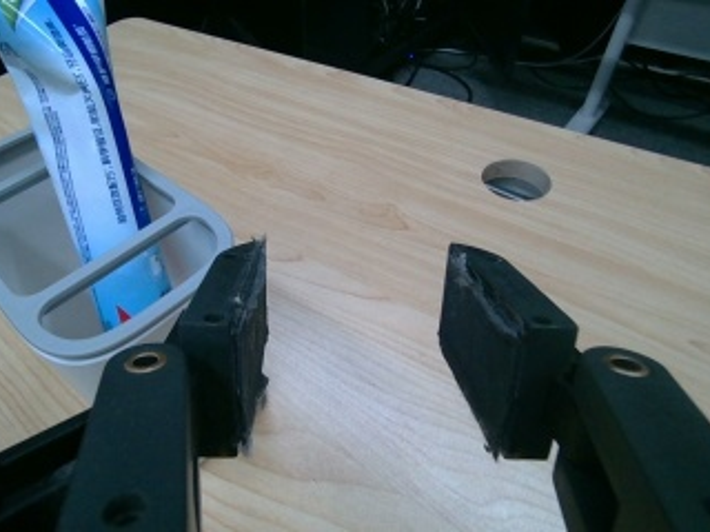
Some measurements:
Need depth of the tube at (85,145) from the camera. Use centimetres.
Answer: 17.9 cm.
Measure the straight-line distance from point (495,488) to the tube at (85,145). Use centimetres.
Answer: 23.0 cm.
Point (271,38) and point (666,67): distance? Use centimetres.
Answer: 129.2 cm.
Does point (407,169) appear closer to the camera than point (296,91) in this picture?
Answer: Yes.
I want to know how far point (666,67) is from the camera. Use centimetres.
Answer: 166.0 cm.
